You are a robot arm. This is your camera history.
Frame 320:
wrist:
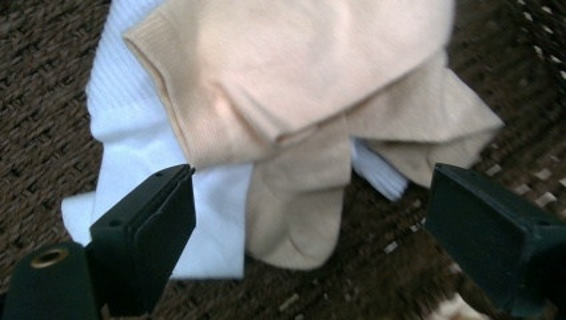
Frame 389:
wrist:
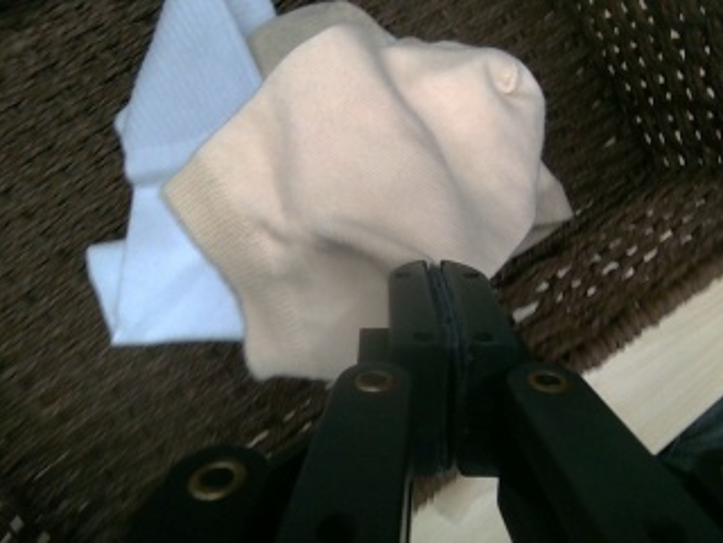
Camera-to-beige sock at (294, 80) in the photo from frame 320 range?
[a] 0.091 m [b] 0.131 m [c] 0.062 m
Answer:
[b]
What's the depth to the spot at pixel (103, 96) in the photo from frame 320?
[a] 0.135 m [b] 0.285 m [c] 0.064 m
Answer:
[a]
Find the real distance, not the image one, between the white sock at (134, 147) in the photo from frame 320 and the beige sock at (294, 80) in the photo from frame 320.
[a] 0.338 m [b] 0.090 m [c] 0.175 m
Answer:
[b]
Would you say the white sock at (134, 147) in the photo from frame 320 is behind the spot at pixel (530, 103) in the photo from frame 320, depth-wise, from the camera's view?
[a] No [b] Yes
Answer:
[a]
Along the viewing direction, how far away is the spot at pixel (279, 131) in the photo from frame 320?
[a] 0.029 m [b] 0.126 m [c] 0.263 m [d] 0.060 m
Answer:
[b]
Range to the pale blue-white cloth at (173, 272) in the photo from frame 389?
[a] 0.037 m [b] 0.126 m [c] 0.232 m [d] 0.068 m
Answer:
[c]
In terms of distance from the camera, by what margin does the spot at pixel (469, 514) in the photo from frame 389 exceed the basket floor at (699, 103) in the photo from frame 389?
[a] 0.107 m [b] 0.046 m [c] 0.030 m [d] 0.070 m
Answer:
[d]
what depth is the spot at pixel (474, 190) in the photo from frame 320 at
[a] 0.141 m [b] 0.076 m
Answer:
[b]
